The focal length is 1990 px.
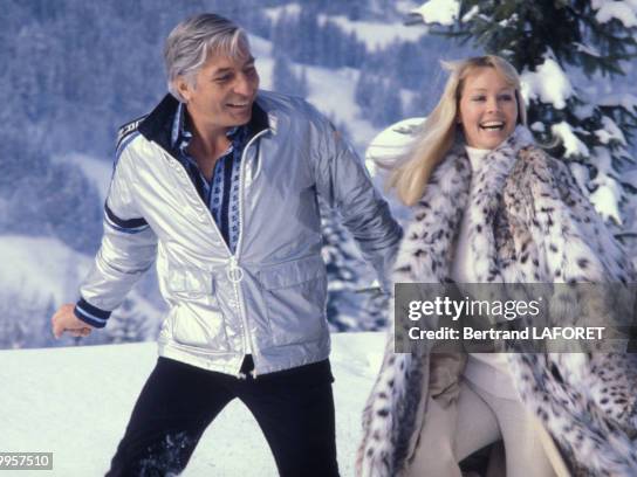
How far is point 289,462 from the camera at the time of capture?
23.6 ft

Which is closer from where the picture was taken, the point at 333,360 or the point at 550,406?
the point at 550,406

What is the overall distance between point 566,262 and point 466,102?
1.02 m

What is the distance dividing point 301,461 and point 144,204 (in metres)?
1.24

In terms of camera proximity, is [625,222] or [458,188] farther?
[625,222]

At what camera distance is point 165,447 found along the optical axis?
293 inches

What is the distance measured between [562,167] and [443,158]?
663 millimetres

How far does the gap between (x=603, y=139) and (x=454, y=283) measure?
16.2 meters

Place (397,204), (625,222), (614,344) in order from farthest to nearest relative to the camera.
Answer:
(625,222) → (397,204) → (614,344)

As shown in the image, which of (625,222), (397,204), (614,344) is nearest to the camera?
(614,344)

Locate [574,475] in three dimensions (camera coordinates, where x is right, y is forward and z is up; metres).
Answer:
(0.90, 7.01, -0.84)

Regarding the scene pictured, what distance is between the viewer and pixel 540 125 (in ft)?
72.8

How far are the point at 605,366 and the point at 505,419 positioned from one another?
681mm

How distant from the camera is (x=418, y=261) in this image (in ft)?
24.6

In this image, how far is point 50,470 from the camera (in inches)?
556

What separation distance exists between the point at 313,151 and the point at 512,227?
33.6 inches

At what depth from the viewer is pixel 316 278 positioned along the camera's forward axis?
7.60 metres

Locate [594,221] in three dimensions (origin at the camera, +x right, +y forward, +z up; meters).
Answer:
(1.00, 7.17, 0.06)

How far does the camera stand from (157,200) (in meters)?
7.57

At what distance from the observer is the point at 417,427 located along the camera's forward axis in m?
7.48

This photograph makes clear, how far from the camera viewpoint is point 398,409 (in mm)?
7463

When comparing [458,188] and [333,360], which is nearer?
[458,188]

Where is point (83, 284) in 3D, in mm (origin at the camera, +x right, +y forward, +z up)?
(-1022, 8655, -201)
